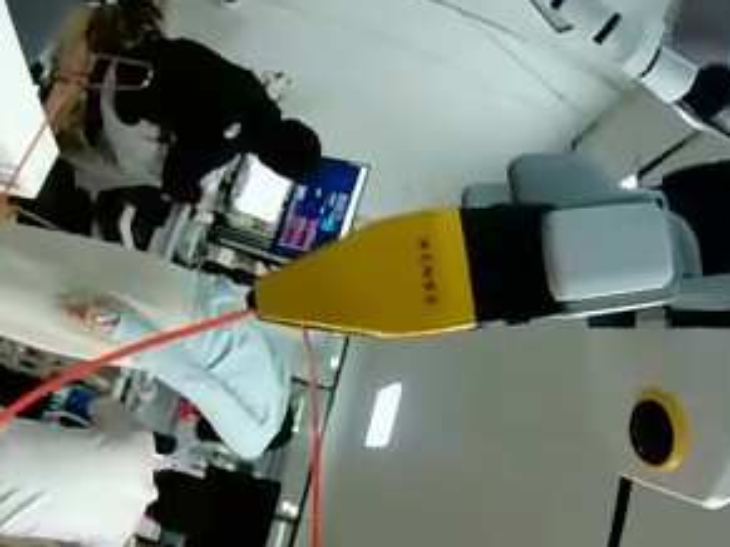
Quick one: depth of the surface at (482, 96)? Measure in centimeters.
That's 303.9 centimeters.

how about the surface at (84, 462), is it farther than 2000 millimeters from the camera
No

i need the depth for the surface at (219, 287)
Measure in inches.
Roughly 48.8 inches.

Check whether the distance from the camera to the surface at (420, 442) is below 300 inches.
Yes

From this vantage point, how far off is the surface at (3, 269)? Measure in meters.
1.016 meters from the camera.

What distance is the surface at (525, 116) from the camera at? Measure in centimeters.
Somewhere near 310.1 centimeters.

